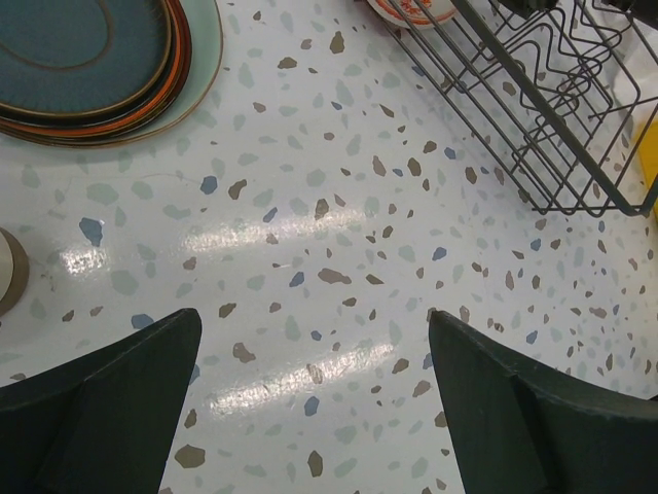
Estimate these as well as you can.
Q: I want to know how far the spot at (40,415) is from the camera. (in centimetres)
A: That's 6.8 cm.
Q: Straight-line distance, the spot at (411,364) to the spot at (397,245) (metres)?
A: I'd say 0.110 m.
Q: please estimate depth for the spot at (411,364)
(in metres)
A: That's 0.367 m.
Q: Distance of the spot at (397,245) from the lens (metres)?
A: Roughly 0.376 m from the viewpoint.
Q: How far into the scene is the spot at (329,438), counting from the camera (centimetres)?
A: Its depth is about 32.8 cm.
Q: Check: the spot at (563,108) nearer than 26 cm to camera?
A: no
